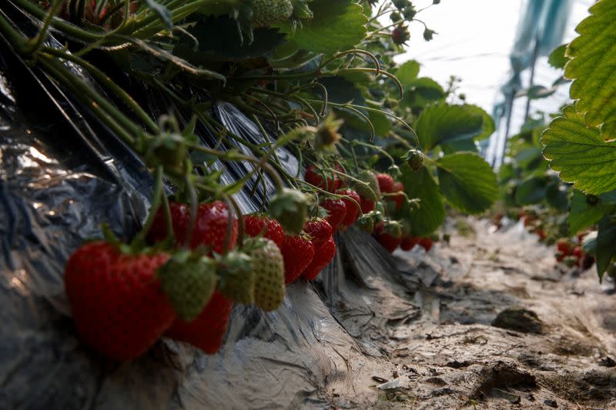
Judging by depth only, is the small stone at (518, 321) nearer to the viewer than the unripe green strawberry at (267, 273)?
Nope.

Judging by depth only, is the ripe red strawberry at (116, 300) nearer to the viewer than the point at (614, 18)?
Yep.

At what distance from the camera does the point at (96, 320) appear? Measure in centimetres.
About 31.1 centimetres.

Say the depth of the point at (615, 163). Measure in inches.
About 20.1 inches.

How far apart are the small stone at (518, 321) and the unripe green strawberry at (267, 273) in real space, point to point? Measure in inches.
About 14.6 inches.

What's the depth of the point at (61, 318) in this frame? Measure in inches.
About 12.6 inches.

